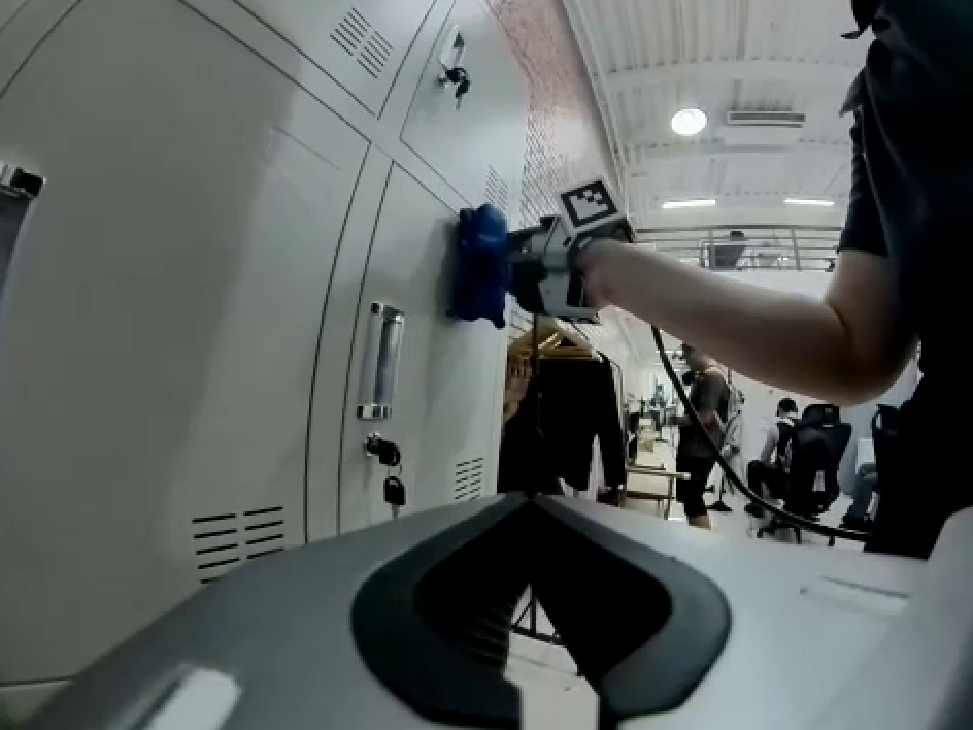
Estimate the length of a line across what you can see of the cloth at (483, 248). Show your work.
Physical size ≈ 14.3 cm
Edge pixels: (477, 319), (487, 204)
Size in the image = √((487 - 477)² + (319 - 204)²) = 115 px
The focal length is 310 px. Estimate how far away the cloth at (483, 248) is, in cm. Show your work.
Distance from the camera = focal length × physical size / size in the image = 310 × 14.3 / 115 = 38.5 cm
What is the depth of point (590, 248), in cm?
32.9
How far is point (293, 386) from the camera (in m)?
0.193
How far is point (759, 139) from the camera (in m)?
3.535
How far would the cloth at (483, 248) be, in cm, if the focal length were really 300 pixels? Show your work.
Distance from the camera = focal length × physical size / size in the image = 300 × 14.3 / 115 = 37.3 cm
